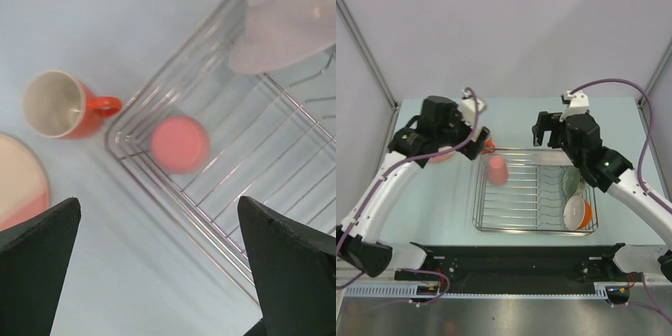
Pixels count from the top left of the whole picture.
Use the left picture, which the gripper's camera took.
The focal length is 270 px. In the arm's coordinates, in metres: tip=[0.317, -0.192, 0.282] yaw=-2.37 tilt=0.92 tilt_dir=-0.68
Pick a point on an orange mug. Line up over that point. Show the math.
Orange mug: pixel (64, 105)
Where the gripper would land: (186, 187)
Error right in the image ≈ -0.176 m
Error up in the image ≈ 0.122 m
Image right, in the arm's axes = (cos(yaw), sin(yaw)) = (cos(-2.37), sin(-2.37)) = (-0.717, -0.697)
Image up, in the arm's axes = (-sin(yaw), cos(yaw)) = (0.697, -0.717)
Move = error right × image right + error up × image up = -0.176 × (-0.717, -0.697) + 0.122 × (0.697, -0.717) = (0.211, 0.035) m
New position = tip + move = (0.317, -0.192) + (0.211, 0.035) = (0.528, -0.157) m
Length of the move = √(0.211² + 0.035²) = 0.214 m
Lined up before moving (within 0.02 m)? 0.214 ≥ 0.02, so no
